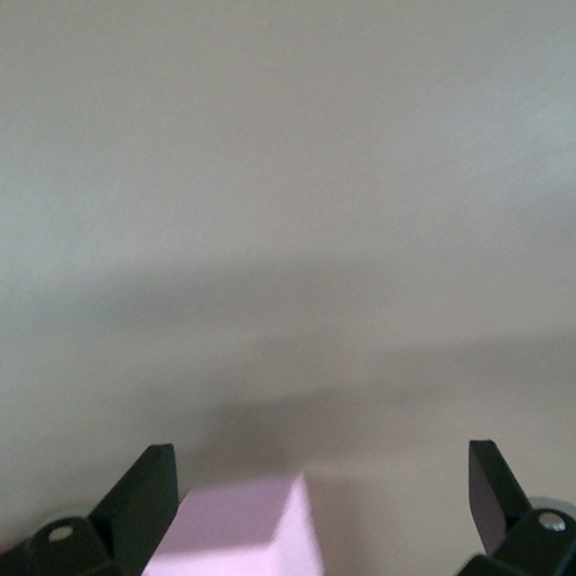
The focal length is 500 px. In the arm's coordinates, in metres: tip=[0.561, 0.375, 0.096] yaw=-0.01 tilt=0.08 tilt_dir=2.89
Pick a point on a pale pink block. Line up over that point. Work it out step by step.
Pale pink block: at (248, 530)
Going straight down, the gripper lands at: (347, 366)
Offset right in the picture ≈ -0.042 m
Offset up in the picture ≈ -0.063 m
Picture right, in the arm's axes = (cos(yaw), sin(yaw)) = (cos(-0.01), sin(-0.01)) = (1.000, -0.010)
Picture up, in the arm's axes = (-sin(yaw), cos(yaw)) = (0.010, 1.000)
Move = offset right * picture right + offset up * picture up = -0.042 * (1.000, -0.010) + (-0.063) * (0.010, 1.000) = (-0.043, -0.063) m
Target = tip + move = (0.561, 0.375) + (-0.043, -0.063) = (0.518, 0.312) m
Distance to move = sqrt((-0.043)^2 + (-0.063)^2) = 0.076 m
Lined up before moving (within 0.02 m)? 0.076 >= 0.02, so no
